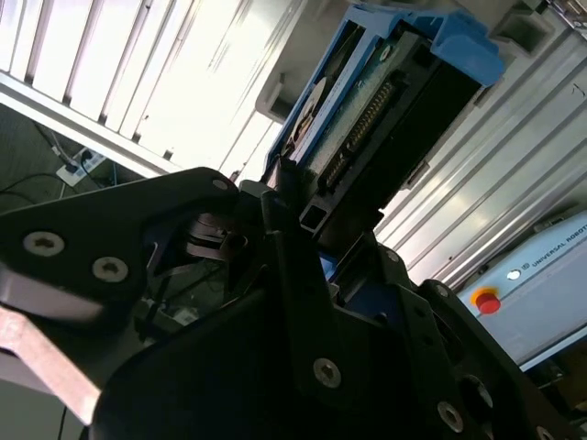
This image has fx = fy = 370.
How far apart are the spot at pixel (x=101, y=308) and the disk @ (x=368, y=101) in real space, point to point? Roughly is fine.
Answer: The segment joining the spot at pixel (x=101, y=308) and the disk @ (x=368, y=101) has a length of 0.09 m.
i need the depth for the disk @ (x=368, y=101)
Roughly is fine.
Answer: The z-distance from the camera to the disk @ (x=368, y=101) is 0.12 m.
Distance of the spot at pixel (x=24, y=287) from the lens? Roughly is fine.
Answer: The range from the camera to the spot at pixel (x=24, y=287) is 0.06 m.
The spot at pixel (x=101, y=308) is it farther from camera than the spot at pixel (x=15, y=143)?
Answer: no
depth check: the spot at pixel (x=415, y=250) beyond the spot at pixel (x=448, y=322)?
Answer: yes
Say how far the spot at pixel (x=448, y=322) is from the spot at pixel (x=15, y=143). Roughly is fine.
Answer: The vector from the spot at pixel (x=448, y=322) to the spot at pixel (x=15, y=143) has a length of 1.62 m.
